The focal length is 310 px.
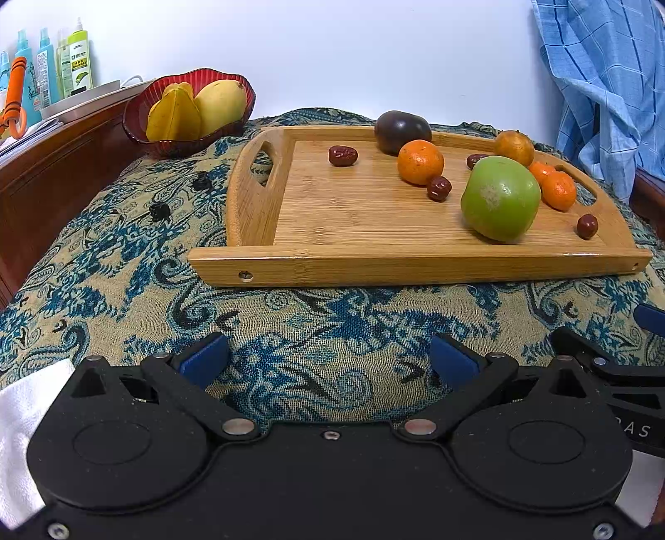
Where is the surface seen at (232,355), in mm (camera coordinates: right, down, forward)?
(-49, 47, 146)

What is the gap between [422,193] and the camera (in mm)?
257

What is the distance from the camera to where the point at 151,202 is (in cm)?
27.1

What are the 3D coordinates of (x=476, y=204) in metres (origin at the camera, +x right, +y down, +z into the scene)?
(0.095, -0.037, 0.184)

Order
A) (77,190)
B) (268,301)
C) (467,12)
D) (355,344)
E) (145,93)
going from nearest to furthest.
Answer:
(355,344) → (268,301) → (77,190) → (145,93) → (467,12)

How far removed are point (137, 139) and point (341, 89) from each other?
0.428 metres

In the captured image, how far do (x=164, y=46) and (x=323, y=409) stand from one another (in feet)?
2.457

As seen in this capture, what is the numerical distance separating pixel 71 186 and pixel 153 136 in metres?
0.147

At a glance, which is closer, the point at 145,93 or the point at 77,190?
the point at 77,190

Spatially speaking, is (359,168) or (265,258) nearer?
(265,258)

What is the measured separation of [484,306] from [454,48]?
2.103 feet

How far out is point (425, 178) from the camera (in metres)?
0.252

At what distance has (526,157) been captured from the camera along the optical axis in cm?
29.8

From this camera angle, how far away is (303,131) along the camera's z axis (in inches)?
13.92

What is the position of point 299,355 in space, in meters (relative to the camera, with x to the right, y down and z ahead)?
(-0.015, 0.046, 0.147)

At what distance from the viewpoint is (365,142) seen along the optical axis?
355mm

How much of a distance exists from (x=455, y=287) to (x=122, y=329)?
8.12 inches

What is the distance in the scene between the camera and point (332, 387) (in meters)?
0.135

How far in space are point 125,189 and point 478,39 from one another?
0.742 m

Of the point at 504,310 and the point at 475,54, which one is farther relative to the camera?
the point at 475,54

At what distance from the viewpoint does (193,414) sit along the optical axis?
0.199ft

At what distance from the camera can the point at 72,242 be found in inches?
9.29

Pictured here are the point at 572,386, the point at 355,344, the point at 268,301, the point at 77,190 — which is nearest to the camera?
the point at 572,386
